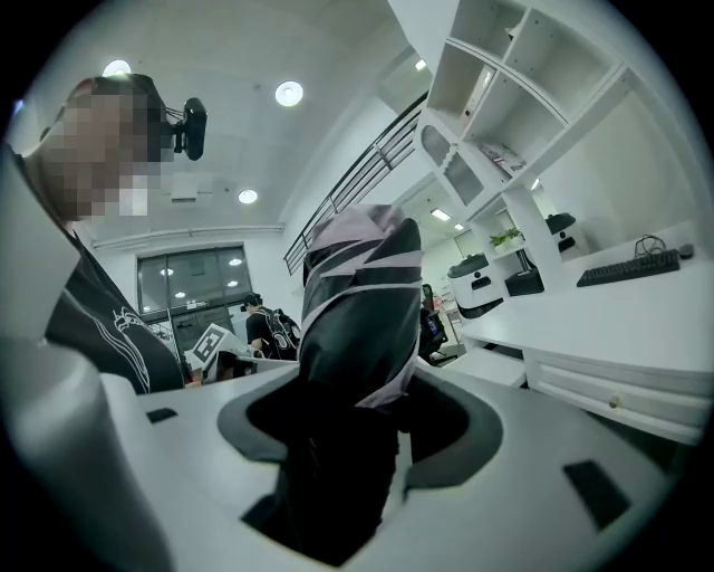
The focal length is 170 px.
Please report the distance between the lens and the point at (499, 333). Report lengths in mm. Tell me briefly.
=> Maybe 497 millimeters.
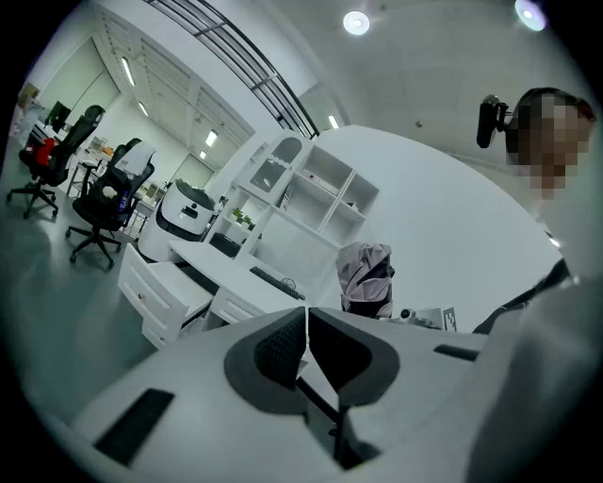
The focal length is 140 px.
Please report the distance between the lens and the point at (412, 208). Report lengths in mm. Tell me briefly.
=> Maybe 1010 millimeters.
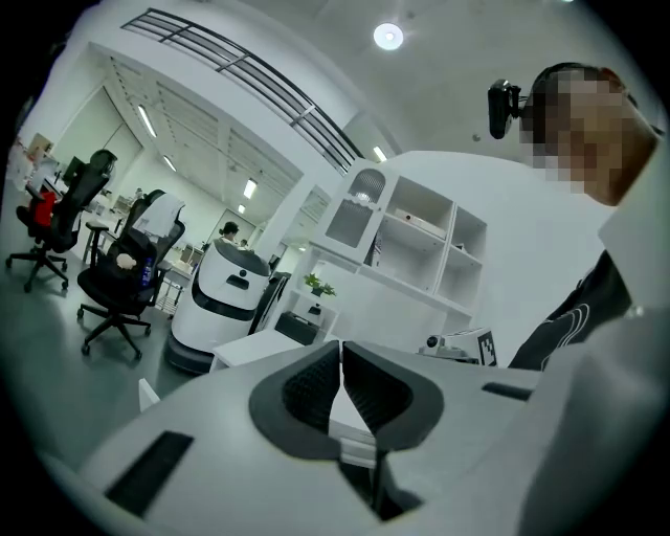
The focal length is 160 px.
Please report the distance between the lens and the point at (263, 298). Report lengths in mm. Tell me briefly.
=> Maybe 1585 millimeters.
